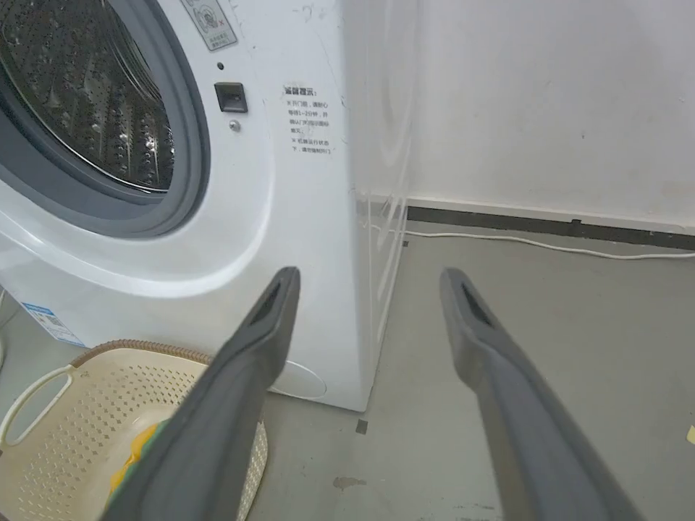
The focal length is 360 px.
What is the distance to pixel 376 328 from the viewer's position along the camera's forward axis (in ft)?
1.791

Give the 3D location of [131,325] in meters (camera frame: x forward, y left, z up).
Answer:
(0.544, 0.331, -0.099)

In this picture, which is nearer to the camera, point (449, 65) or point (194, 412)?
point (194, 412)

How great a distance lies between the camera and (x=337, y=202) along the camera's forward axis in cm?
30.7

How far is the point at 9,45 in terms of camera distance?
432 mm

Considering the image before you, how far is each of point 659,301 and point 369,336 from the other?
0.657 meters

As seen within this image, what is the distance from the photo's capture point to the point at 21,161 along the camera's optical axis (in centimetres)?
45.3

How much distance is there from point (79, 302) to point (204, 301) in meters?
0.250

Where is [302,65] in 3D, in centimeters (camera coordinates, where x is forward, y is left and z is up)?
(24.7, 3.0, 13.1)

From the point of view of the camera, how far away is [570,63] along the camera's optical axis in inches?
24.20

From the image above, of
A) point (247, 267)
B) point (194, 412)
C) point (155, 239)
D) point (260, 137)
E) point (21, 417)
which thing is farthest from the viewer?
point (21, 417)

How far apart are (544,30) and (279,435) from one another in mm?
811

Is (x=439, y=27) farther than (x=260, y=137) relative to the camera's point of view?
Yes

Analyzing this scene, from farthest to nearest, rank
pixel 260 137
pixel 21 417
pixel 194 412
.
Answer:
pixel 21 417
pixel 260 137
pixel 194 412

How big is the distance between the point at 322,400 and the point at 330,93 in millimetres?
454

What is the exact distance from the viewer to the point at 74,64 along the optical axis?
18.26 inches

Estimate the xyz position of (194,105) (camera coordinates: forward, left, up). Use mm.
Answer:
(313, 130, 132)

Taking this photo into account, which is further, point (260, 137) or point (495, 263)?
point (495, 263)

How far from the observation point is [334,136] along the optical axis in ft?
0.891

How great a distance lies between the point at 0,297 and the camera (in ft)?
2.779

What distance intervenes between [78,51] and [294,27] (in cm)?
39.8

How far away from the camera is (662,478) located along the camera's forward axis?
0.465 m

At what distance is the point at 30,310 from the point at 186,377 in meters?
0.354
